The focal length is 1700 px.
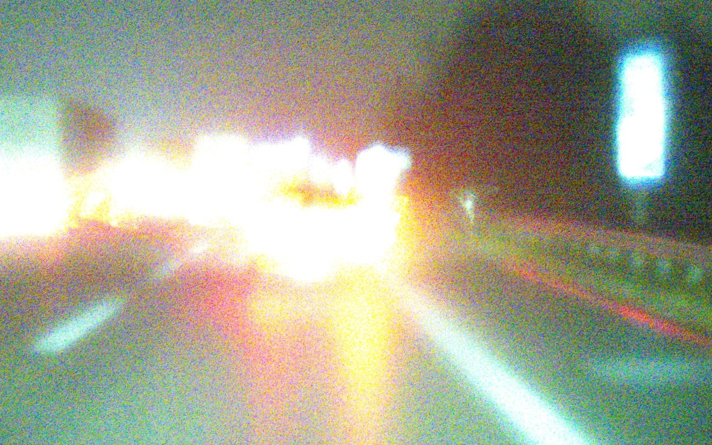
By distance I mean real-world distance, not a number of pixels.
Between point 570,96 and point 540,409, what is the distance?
21179 mm

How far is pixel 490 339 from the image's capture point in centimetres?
1609

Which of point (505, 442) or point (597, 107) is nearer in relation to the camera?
point (505, 442)

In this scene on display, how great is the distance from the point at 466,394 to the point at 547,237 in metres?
20.2

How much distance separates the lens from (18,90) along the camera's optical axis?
1836 inches

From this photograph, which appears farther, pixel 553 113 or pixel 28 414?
pixel 553 113

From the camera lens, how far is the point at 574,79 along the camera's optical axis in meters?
32.0

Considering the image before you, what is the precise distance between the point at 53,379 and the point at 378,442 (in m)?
4.00

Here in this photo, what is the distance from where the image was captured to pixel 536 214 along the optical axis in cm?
3232

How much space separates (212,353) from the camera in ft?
49.6

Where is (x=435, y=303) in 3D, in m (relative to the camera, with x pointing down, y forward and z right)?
(0.98, 20.75, 0.97)

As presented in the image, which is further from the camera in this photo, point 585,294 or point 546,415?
point 585,294

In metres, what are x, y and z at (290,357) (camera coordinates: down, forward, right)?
(1.15, 14.55, -0.56)

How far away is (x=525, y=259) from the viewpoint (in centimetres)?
3231

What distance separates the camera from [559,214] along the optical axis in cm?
3218

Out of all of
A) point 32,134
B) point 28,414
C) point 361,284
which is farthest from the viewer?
point 32,134

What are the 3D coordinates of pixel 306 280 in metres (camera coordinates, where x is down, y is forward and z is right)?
(0.77, 22.54, -0.65)

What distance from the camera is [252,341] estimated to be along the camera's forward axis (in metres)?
16.5

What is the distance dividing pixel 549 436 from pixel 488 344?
18.0 feet

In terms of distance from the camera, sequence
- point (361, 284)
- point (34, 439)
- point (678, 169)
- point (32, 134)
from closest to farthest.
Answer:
point (34, 439), point (361, 284), point (678, 169), point (32, 134)

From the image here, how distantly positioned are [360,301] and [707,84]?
11.8m

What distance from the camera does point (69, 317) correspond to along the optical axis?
59.1 ft

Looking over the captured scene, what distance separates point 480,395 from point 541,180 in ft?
67.2
